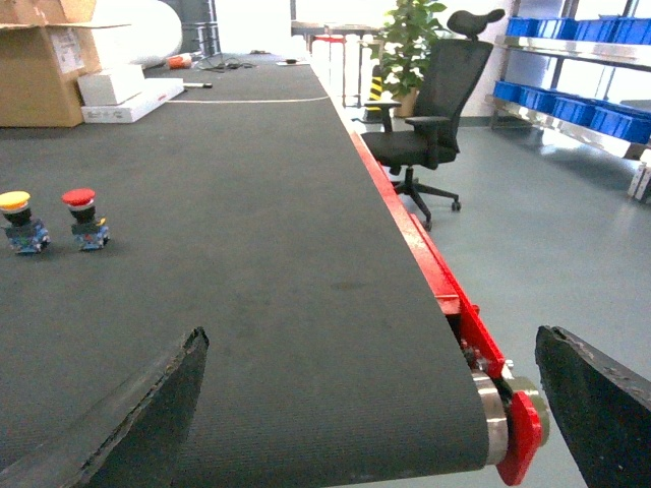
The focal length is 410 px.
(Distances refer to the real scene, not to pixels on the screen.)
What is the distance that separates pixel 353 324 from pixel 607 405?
0.366 m

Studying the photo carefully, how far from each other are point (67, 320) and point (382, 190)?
54.6cm

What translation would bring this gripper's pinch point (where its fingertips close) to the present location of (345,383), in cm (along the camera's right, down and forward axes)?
(0.3, 9.6, 27.1)

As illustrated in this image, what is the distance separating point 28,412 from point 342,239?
40.6 cm

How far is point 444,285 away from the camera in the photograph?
508 mm

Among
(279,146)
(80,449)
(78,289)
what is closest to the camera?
(80,449)

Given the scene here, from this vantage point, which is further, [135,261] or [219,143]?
[219,143]

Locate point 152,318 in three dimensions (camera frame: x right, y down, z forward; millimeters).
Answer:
(-194, 71, 442)

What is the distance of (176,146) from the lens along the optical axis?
0.993m

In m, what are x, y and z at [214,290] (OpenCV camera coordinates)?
(-0.140, 0.044, 0.488)

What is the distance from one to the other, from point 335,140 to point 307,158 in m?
0.145

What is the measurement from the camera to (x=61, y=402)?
1.155ft

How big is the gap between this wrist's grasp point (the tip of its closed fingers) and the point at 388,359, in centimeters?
31.0

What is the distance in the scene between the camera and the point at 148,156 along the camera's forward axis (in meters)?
0.930

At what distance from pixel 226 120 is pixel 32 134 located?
496mm

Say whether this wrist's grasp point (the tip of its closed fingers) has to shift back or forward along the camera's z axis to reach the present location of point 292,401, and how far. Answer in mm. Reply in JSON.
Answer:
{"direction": "forward", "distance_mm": 256}

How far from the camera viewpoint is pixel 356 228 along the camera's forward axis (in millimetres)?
637

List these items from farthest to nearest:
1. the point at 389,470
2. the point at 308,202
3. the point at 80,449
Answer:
the point at 308,202
the point at 389,470
the point at 80,449

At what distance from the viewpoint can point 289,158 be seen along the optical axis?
929mm

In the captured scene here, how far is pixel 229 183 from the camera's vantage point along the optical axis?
0.796 meters

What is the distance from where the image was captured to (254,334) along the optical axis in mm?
422

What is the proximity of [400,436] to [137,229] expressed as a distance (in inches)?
19.05

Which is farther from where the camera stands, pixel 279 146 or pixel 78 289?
pixel 279 146

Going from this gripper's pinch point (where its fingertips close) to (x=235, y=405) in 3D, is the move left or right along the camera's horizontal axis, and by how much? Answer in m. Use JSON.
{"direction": "left", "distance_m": 0.092}

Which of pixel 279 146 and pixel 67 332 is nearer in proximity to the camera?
pixel 67 332

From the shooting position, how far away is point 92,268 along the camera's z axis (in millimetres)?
520

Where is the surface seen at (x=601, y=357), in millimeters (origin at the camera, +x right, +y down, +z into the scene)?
(58, 22, 87)
